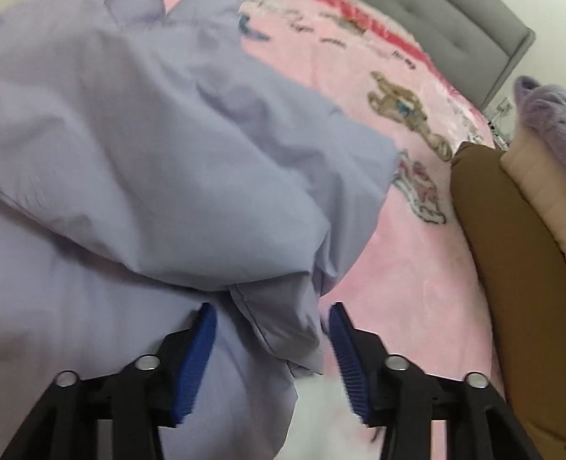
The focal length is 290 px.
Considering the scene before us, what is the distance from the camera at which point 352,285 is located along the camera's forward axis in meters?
0.20

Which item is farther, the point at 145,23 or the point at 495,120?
the point at 495,120

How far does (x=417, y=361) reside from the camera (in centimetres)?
18.6

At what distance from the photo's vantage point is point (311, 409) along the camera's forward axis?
140mm

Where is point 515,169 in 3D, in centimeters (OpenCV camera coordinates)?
(27.0, -7.3, 24.8)

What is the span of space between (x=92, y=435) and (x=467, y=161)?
1.345ft

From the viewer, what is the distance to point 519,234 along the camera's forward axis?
235 mm

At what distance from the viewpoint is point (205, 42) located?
0.22 m

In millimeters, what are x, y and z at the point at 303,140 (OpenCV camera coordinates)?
(12, -53, 166)

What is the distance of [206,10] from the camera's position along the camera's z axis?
0.761 feet

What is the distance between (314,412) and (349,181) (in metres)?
0.14

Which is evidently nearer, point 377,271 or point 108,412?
point 108,412

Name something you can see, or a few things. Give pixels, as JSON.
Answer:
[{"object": "folded cloth", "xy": [283, 327]}]

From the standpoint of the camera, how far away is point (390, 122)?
14.88 inches

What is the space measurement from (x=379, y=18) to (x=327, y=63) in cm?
81.5

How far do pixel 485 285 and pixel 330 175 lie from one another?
0.25 m

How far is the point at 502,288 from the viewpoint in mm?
241

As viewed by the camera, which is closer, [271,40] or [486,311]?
[486,311]
